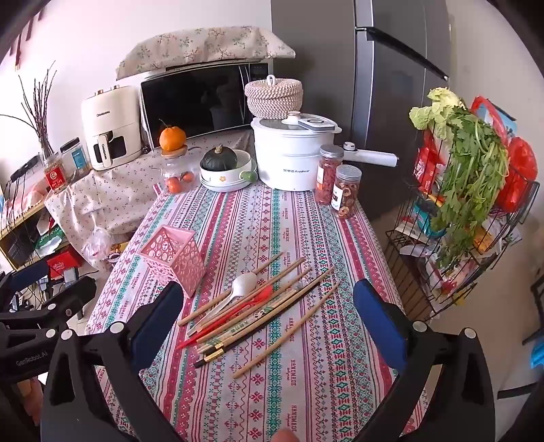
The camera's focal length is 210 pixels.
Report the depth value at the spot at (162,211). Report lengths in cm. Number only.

52.6

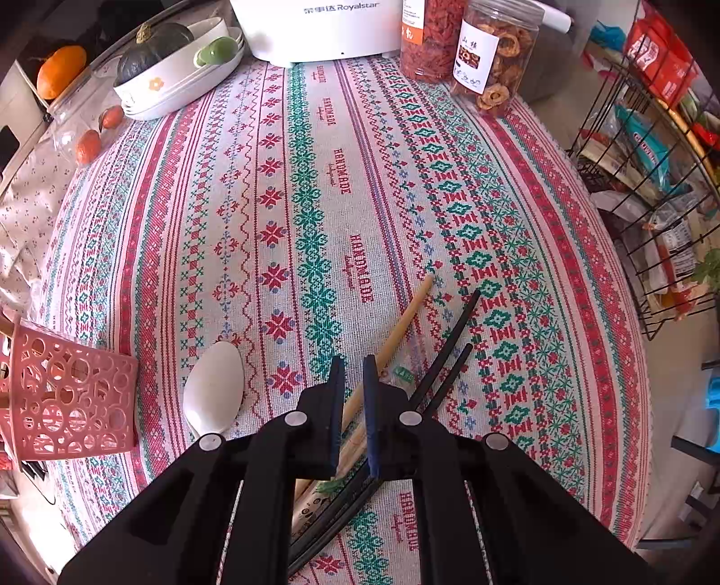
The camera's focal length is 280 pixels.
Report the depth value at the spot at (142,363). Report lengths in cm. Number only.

14.1

